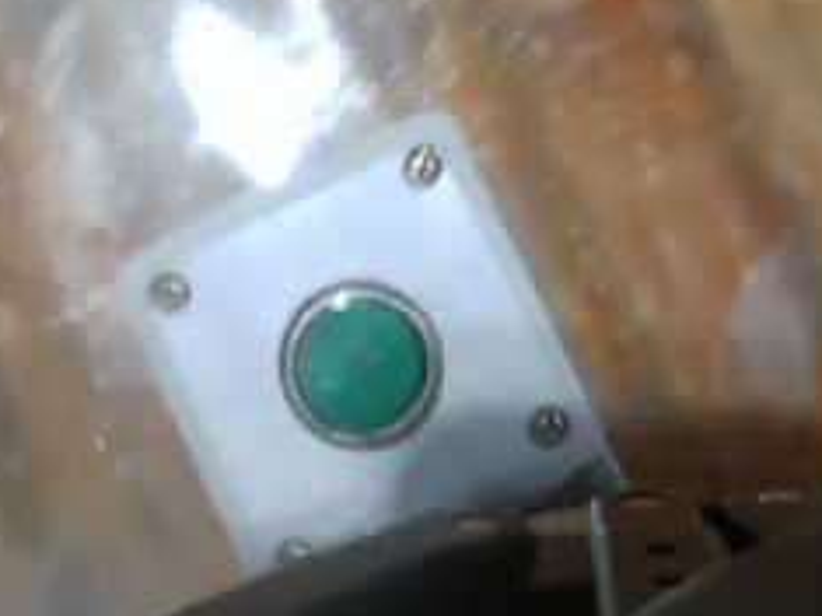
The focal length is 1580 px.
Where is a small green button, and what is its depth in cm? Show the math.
Location: (355, 362)
Endpoints: (358, 292), (358, 439)
Apparent size = 439 - 292 = 147 px
Real size: about 2.6 cm
Depth = focal length * real size / apparent size = 1580 * 2.6 / 147 = 27.9 cm
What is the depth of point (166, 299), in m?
0.291
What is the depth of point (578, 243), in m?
0.367
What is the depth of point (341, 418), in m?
0.278
